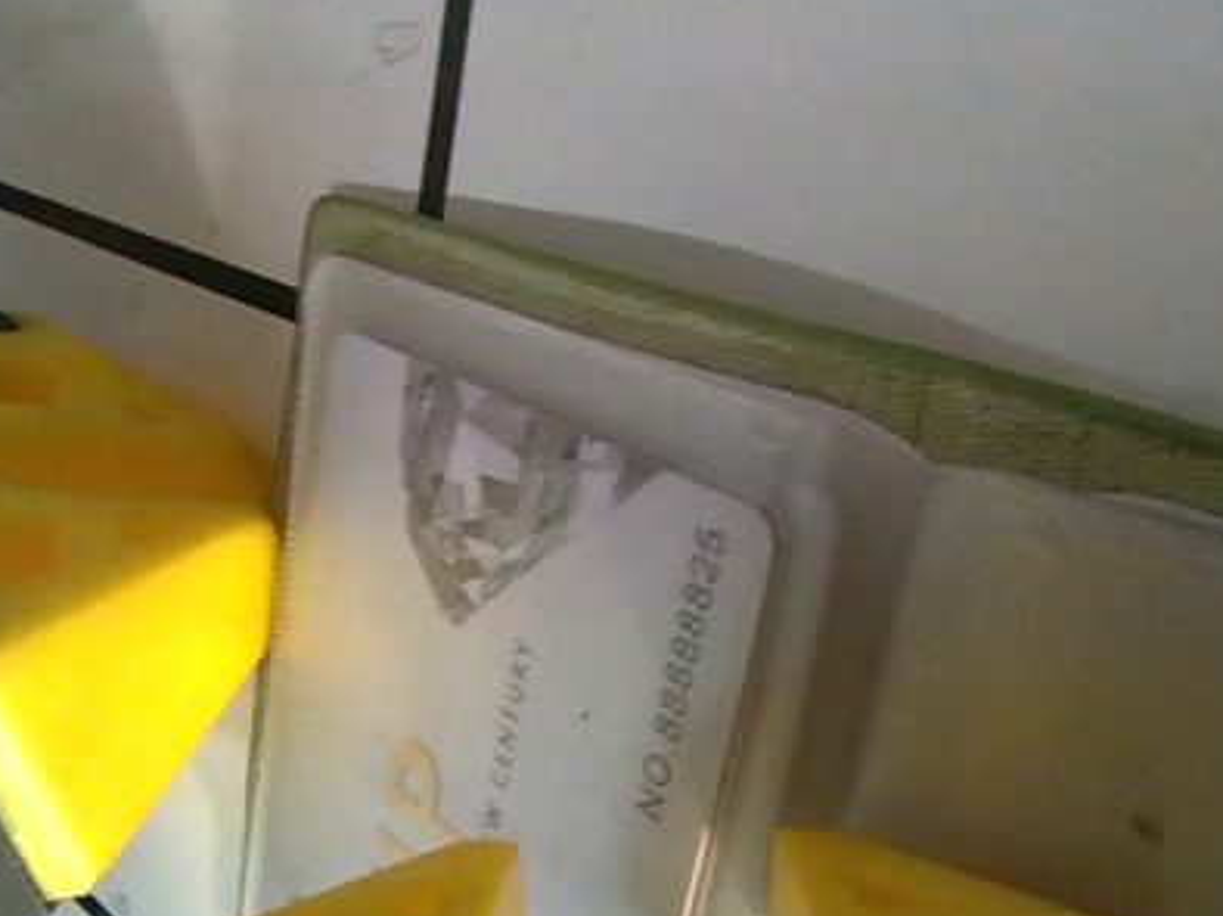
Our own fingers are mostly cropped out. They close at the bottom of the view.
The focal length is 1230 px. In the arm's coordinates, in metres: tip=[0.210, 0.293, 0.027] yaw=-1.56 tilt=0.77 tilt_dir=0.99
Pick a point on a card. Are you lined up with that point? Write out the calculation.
Card: pixel (526, 591)
Spot straight below the gripper: (696, 871)
Offset right in the picture ~ -0.017 m
Offset up in the picture ~ 0.021 m
Picture right, in the arm's axes = (cos(yaw), sin(yaw)) = (cos(-1.56), sin(-1.56)) = (0.011, -1.000)
Picture up, in the arm's axes = (-sin(yaw), cos(yaw)) = (1.000, 0.011)
Move = offset right * picture right + offset up * picture up = -0.017 * (0.011, -1.000) + 0.021 * (1.000, 0.011) = (0.021, 0.017) m
Target = tip + move = (0.210, 0.293) + (0.021, 0.017) = (0.231, 0.310) m
Distance to move = sqrt(0.021**2 + 0.017**2) = 0.027 m
Lined up (within 0.02 m)? 0.027 >= 0.02, so no
